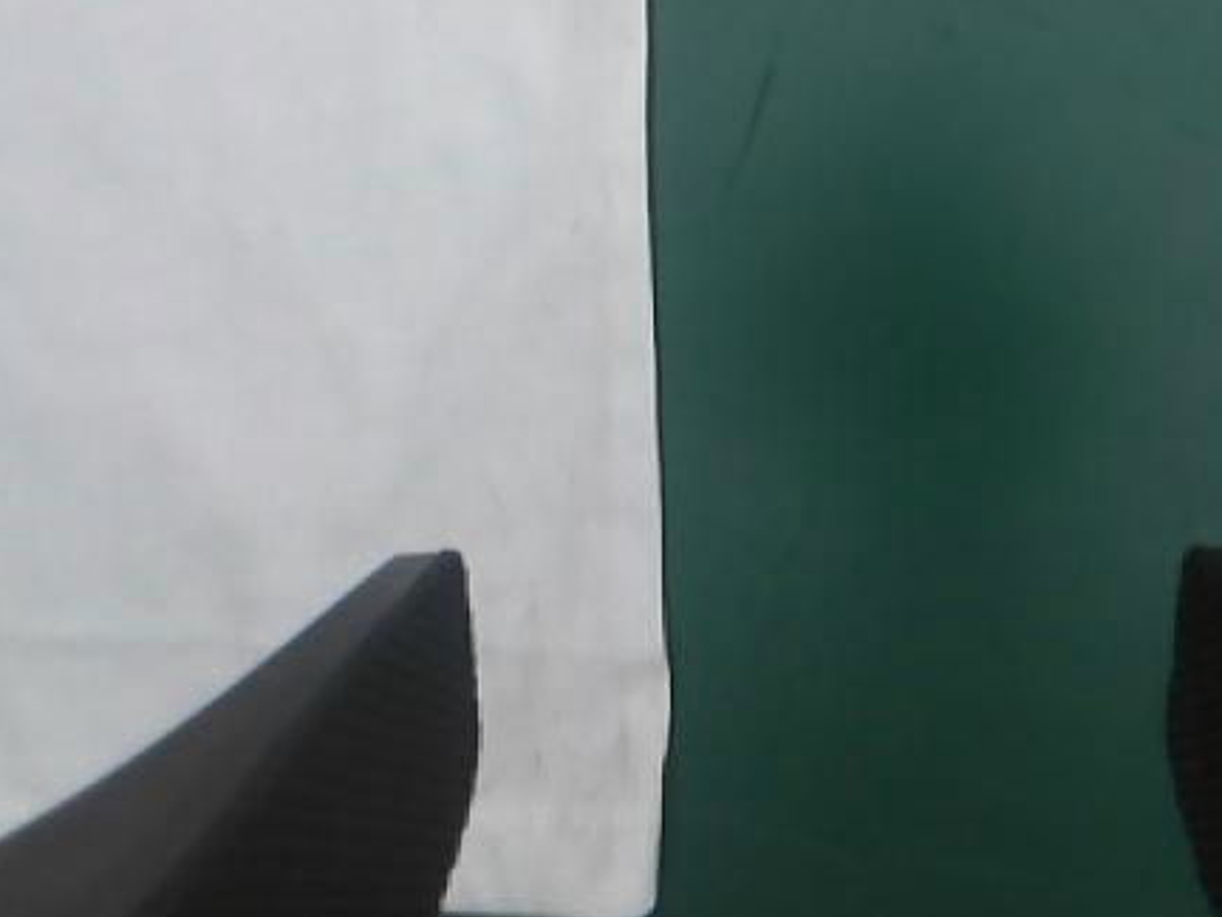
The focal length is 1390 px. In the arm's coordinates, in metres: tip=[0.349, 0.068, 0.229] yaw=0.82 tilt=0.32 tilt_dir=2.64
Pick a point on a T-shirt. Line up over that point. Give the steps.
T-shirt: at (264, 236)
Where the gripper would land: (864, 407)
Error right in the picture ≈ -0.119 m
Error up in the picture ≈ 0.030 m
Picture right, in the arm's axes = (cos(yaw), sin(yaw)) = (cos(0.82), sin(0.82)) = (0.682, 0.731)
Picture up, in the arm's axes = (-sin(yaw), cos(yaw)) = (-0.731, 0.682)
Move = error right × picture right + error up × picture up = -0.119 × (0.682, 0.731) + 0.030 × (-0.731, 0.682) = (-0.103, -0.067) m
New position = tip + move = (0.349, 0.068) + (-0.103, -0.067) = (0.246, 0.001) m
Length of the move = √((-0.103)² + (-0.067)²) = 0.123 m
Lined up before moving (within 0.02 m)? 0.123 ≥ 0.02, so no
